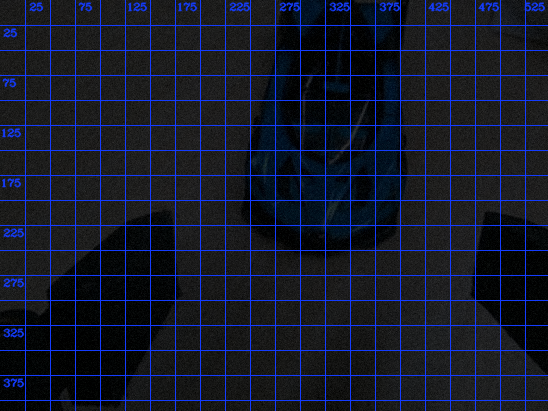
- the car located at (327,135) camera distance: 6.3 in
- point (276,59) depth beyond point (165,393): 1.9 in
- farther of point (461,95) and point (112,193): point (461,95)
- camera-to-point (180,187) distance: 7.0 in
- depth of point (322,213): 5.9 in
